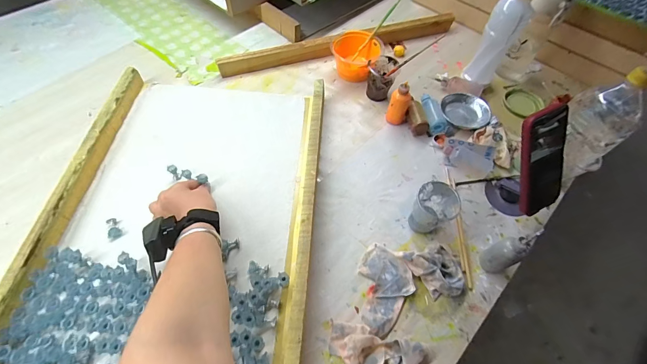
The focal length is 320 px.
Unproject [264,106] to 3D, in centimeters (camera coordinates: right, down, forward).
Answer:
(-12.4, -16.0, 66.4)

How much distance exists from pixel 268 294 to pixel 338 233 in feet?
0.48

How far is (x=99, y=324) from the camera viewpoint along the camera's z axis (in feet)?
1.34

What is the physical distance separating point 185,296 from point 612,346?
188.3 centimetres

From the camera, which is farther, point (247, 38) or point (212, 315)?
point (247, 38)

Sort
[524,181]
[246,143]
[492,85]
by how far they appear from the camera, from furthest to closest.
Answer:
1. [492,85]
2. [246,143]
3. [524,181]

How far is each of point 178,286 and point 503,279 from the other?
0.47 metres

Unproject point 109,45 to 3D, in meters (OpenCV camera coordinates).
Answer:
(-0.499, -0.319, 0.736)

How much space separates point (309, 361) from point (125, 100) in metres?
0.57

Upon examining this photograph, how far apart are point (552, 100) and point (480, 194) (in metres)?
0.31

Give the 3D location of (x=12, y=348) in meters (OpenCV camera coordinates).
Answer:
(-0.381, 0.205, 0.387)

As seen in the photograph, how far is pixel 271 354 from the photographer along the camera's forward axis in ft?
1.36

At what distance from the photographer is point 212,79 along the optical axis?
695mm

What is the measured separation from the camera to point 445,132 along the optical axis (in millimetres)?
639

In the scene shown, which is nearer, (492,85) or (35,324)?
(35,324)

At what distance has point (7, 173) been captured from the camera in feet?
1.79

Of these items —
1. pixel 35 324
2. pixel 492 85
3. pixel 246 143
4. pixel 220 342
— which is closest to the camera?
pixel 220 342

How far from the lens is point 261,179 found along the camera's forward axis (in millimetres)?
567

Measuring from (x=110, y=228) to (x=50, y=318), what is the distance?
13.6 cm

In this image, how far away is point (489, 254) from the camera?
0.47m

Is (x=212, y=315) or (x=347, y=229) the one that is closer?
(x=212, y=315)

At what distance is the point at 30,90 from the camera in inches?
25.81

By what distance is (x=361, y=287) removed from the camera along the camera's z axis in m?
0.47
